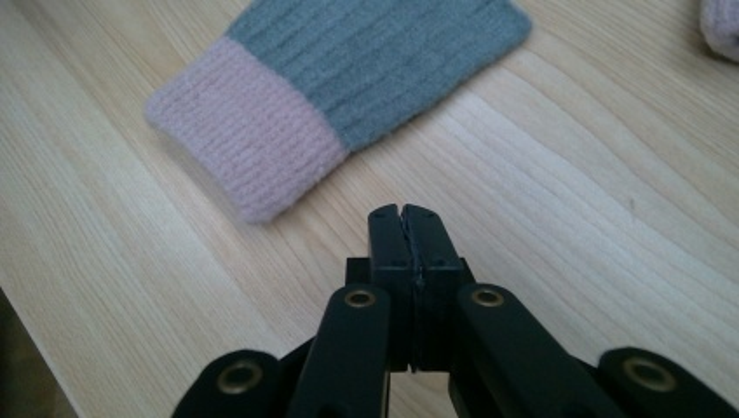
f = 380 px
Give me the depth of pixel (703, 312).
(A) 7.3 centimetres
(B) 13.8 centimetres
B
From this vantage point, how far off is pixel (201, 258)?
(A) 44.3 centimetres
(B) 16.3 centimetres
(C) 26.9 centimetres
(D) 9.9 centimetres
B
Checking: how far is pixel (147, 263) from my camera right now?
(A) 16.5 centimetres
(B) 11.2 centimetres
A
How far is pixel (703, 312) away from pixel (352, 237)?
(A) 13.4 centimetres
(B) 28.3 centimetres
A
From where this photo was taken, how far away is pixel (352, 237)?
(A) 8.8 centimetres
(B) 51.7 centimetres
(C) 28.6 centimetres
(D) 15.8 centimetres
D
